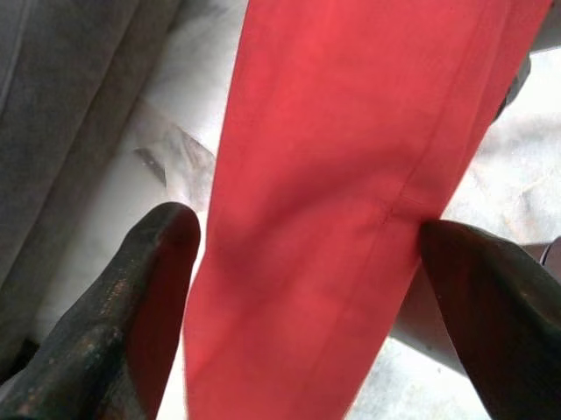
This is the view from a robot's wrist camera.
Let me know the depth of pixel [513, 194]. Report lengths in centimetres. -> Approximately 69.0 cm.
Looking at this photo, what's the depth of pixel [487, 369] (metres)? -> Approximately 0.072 m.
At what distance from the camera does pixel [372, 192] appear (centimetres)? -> Approximately 9.5 cm.
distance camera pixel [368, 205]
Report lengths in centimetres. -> Approximately 9.6 cm.
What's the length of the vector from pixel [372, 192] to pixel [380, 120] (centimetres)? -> Approximately 1.9 cm.
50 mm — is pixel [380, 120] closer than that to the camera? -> No.
